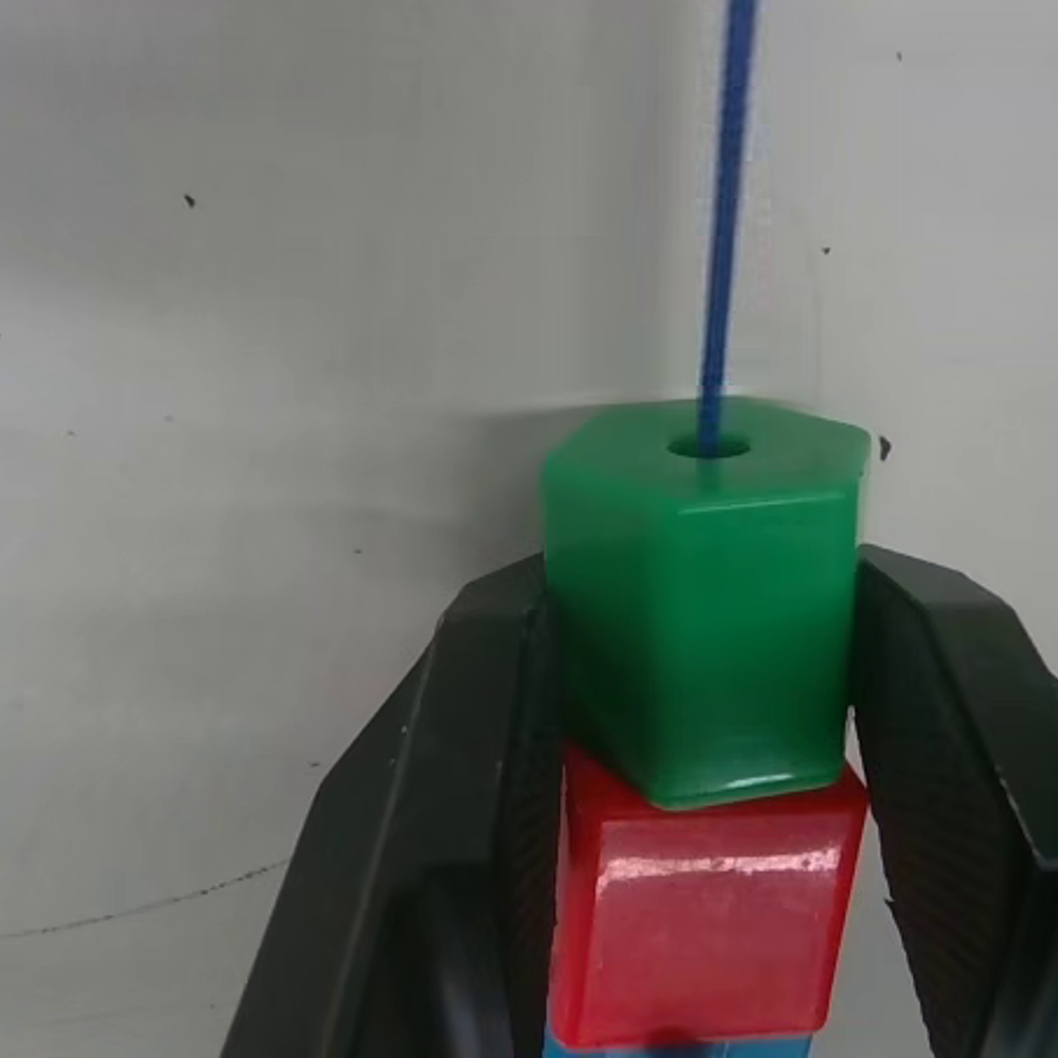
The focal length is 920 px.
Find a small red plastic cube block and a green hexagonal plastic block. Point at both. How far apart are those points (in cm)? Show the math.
Small red plastic cube block: pixel (701, 919), depth ≈ 9.0 cm
Green hexagonal plastic block: pixel (701, 573), depth ≈ 7.7 cm
Gap across the image ≈ 3.5 cm
Depth gap = 9.0 − 7.7 = 1.3 cm
Distance = √(gap across the image² + depth gap²) = √(3.5² + 1.3²) = 3.7 cm
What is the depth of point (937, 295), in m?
0.104
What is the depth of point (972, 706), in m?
0.067
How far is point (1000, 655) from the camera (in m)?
0.072
